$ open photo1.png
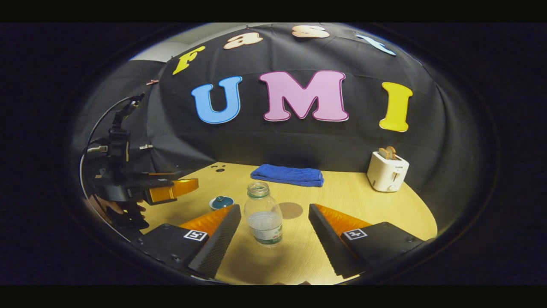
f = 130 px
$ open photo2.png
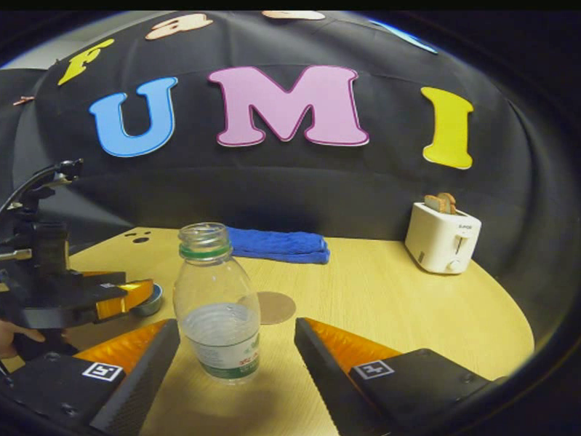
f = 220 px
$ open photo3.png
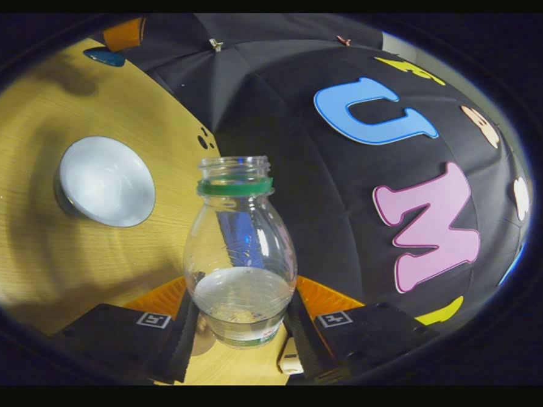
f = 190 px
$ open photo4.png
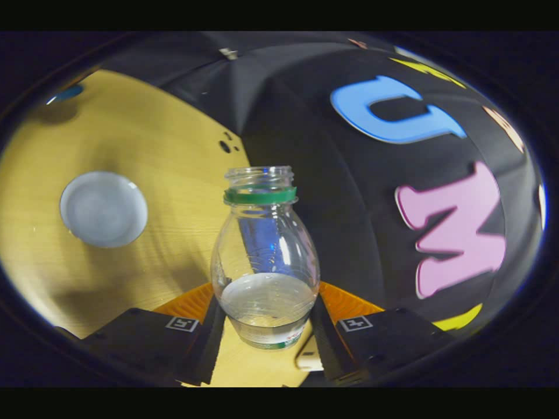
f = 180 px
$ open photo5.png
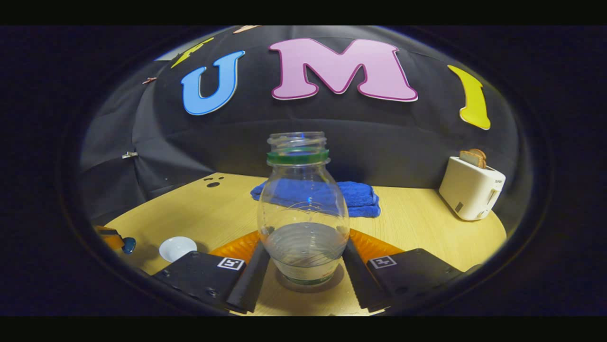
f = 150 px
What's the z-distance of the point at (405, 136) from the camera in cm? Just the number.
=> 28.1
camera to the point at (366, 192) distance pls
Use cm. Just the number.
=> 33.0
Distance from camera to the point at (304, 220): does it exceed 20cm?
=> no
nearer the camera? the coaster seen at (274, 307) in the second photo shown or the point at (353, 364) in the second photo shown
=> point at (353, 364) in the second photo shown
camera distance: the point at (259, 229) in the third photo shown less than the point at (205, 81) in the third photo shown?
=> yes
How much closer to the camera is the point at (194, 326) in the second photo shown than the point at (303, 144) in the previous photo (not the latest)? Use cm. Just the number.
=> 29.4
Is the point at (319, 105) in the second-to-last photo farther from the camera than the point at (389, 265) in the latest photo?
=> yes
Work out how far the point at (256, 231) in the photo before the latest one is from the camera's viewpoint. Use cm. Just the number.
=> 8.6
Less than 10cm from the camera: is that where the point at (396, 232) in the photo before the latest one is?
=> no
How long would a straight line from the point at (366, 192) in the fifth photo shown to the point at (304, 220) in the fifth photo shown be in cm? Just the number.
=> 29.0
